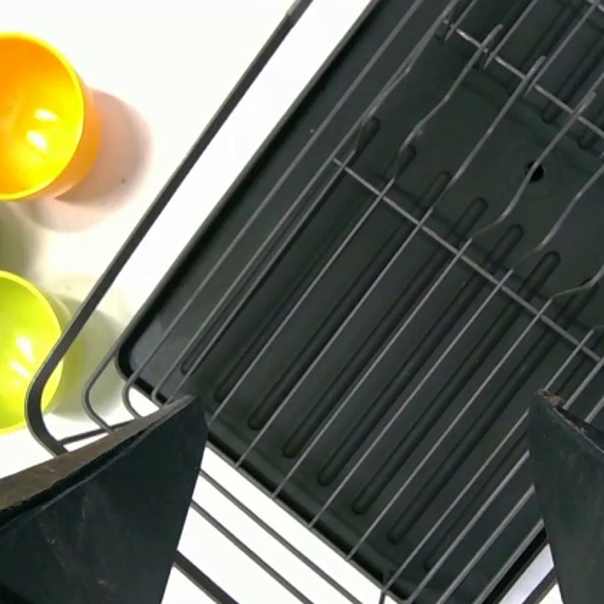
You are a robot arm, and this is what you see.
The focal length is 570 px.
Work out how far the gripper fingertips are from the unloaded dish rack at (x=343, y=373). 216mm
